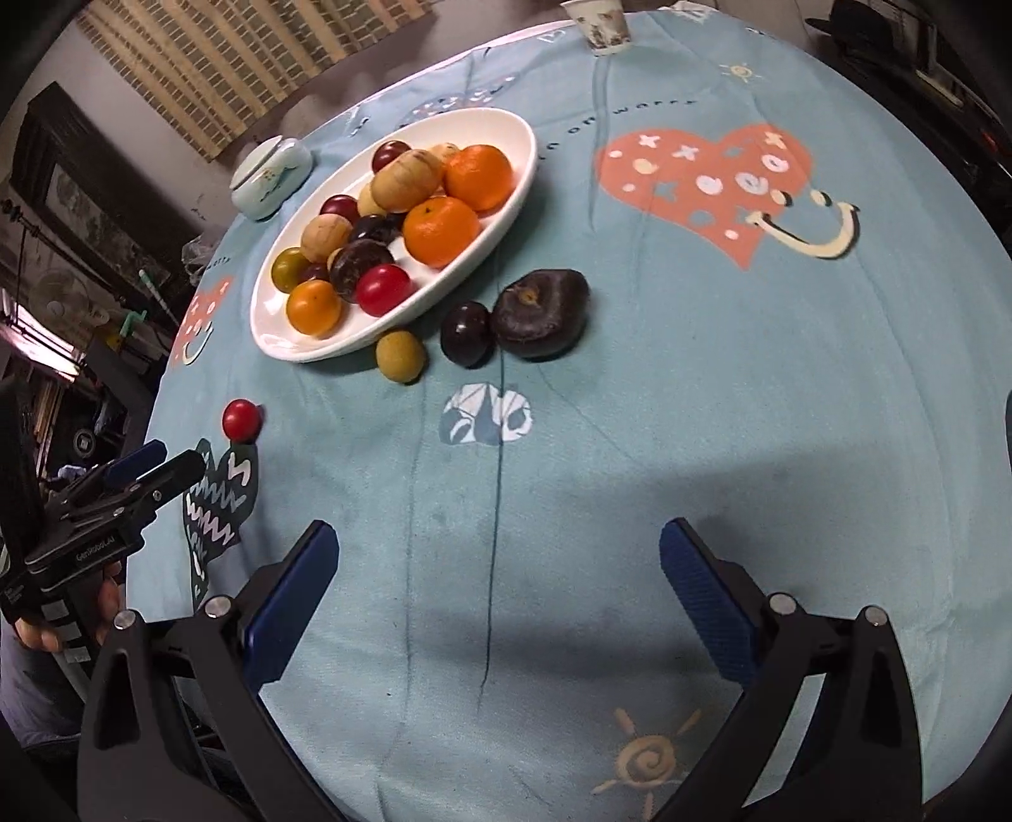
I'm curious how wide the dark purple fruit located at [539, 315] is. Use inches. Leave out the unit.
1.7
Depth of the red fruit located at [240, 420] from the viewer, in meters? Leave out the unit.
0.237
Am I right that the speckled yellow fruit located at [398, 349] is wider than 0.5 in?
yes
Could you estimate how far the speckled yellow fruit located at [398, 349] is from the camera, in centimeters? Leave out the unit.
19.0
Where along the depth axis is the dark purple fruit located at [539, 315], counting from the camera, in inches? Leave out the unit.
6.5
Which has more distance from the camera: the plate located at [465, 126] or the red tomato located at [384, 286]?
plate
